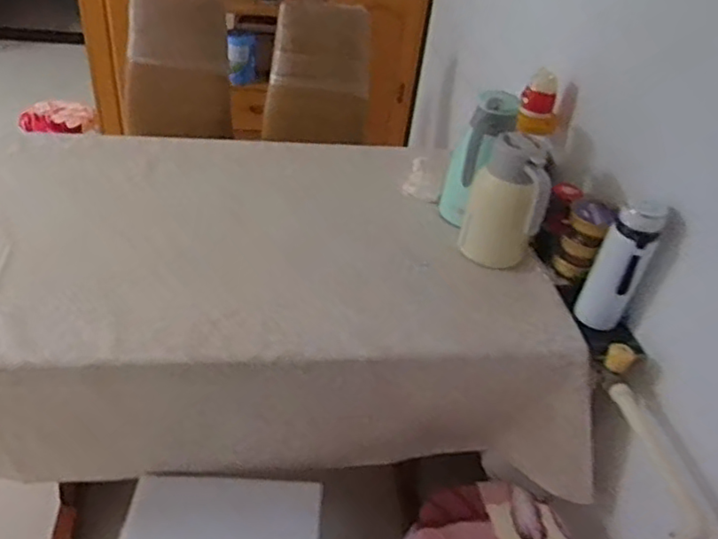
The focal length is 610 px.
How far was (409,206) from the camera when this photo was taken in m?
1.387

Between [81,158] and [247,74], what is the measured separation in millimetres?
1256

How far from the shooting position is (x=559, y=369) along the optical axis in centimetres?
109.3

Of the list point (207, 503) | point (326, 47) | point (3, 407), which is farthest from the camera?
point (326, 47)

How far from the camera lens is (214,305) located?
3.461 ft

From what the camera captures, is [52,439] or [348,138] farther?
[348,138]

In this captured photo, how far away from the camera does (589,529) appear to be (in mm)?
1230

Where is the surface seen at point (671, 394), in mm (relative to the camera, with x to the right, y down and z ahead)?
(598, 240, 1163)

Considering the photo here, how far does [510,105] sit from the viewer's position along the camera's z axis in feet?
4.144

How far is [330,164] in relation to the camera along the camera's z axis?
147.0 centimetres

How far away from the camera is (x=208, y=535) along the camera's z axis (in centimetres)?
109.4

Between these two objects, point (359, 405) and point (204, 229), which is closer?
point (359, 405)

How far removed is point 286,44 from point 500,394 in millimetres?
1416

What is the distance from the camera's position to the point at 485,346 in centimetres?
106.5

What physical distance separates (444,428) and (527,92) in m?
0.761

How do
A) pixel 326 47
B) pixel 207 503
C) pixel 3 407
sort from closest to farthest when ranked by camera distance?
1. pixel 3 407
2. pixel 207 503
3. pixel 326 47

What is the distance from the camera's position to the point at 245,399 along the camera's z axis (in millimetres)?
1023

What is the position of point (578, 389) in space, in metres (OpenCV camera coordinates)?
(0.401, 0.220, 1.112)

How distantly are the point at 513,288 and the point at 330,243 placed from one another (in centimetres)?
36.5

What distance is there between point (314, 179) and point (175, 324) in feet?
1.759

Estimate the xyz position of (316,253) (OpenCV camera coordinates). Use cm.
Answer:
(-8.2, -3.1, 115.5)

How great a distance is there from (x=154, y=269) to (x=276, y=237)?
0.758 ft
